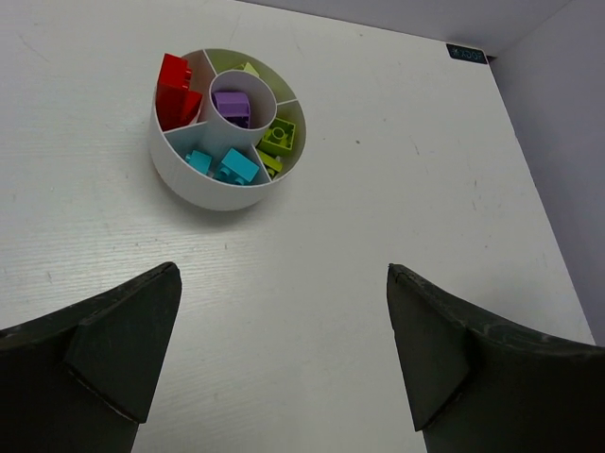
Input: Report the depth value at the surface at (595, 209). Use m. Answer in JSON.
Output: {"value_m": 0.660}
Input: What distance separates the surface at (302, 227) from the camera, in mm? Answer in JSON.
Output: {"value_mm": 454}
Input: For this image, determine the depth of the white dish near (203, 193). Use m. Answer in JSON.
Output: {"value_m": 0.352}
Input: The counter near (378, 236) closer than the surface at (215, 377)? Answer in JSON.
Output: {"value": false}
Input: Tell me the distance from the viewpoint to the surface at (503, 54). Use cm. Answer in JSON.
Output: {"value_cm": 77.5}
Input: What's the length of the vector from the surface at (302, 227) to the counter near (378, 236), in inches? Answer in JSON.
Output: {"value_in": 4.5}
